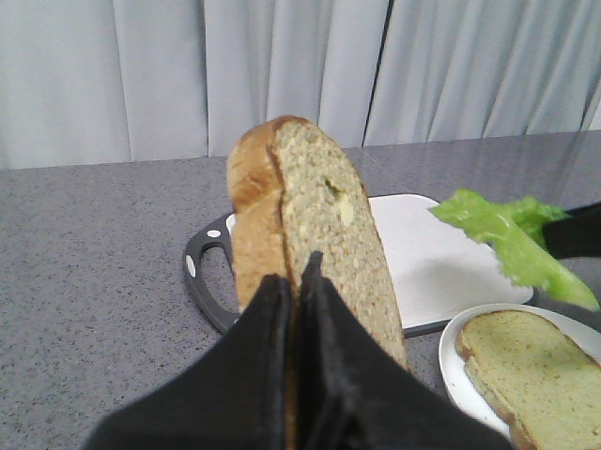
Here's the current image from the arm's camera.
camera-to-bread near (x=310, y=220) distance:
0.14 m.
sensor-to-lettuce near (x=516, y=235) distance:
0.36 m.
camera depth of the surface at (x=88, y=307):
0.43 m.
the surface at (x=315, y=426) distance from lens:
0.08 m.
